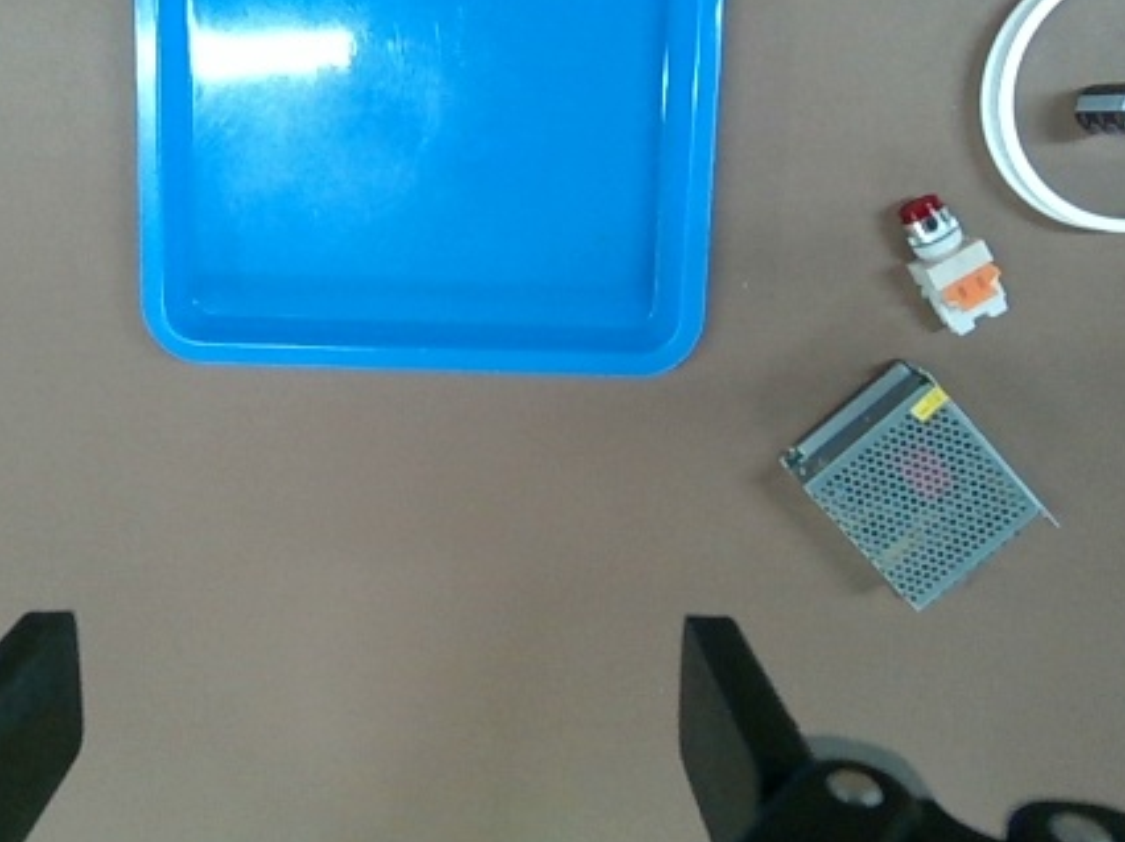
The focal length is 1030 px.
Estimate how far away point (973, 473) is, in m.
0.60
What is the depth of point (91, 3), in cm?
60.8
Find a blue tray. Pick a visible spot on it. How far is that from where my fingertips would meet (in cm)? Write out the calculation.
Where the fingertips would meet: pixel (379, 672), depth ≈ 16.4 cm
Blue tray: pixel (426, 128), depth ≈ 61.4 cm
Ahead = object depth − fingertip depth = 61.4 − 16.4 = 45.0 cm
Right of the fingertips ≈ 0.0 cm
Down from the fingertips ≈ -15.7 cm
Straight-line distance = √(ahead² + right² + down²) = √(45.0² + 0.0² + (-15.7)²) = 47.7 cm
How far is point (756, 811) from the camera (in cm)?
11.3
